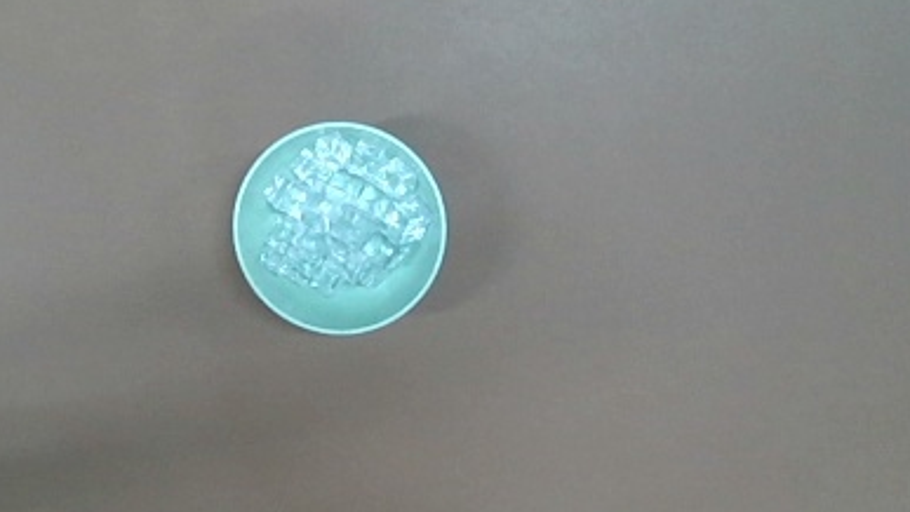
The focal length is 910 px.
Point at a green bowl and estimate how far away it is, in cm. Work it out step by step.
Pixel: (353, 308)
Edges: (233, 228), (445, 228)
Apparent span = 445 − 233 = 212 px
Physical span ≈ 13.6 cm
Distance from the camera = focal length × physical span / apparent span = 910 × 13.6 / 212 = 58.4 cm
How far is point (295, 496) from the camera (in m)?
0.671
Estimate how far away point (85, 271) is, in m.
0.645
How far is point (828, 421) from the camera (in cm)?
63.3
